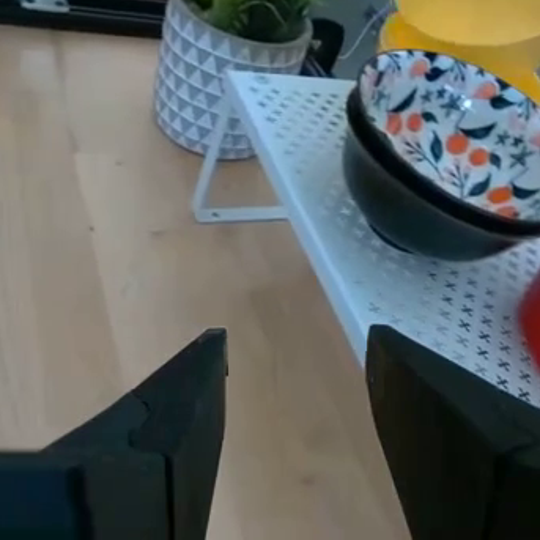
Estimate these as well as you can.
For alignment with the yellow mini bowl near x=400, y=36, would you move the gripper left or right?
right
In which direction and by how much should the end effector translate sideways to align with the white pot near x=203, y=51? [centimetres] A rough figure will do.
4 cm left
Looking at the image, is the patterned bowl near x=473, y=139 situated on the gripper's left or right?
right
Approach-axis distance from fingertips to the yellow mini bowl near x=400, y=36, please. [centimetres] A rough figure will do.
29 cm
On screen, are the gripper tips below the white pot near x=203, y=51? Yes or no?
yes
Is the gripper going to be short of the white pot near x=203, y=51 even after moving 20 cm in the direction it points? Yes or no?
yes
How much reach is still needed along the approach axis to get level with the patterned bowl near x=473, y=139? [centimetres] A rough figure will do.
20 cm
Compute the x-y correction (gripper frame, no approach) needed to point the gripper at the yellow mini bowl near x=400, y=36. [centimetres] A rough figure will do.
10 cm right, 8 cm up
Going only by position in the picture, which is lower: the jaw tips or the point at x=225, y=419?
the point at x=225, y=419
